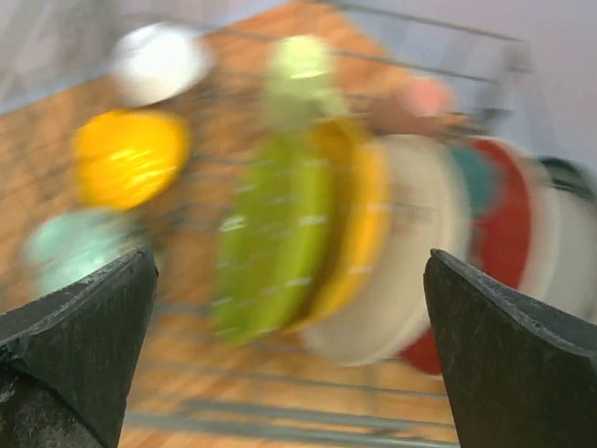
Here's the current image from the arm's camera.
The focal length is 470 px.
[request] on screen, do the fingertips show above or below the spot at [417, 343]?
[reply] above
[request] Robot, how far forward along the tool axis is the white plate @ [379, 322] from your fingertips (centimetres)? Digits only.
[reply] 7.2
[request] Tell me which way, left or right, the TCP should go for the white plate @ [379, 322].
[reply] right
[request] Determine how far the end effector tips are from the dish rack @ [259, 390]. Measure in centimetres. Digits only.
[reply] 35.0
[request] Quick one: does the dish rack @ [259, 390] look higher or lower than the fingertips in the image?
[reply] lower
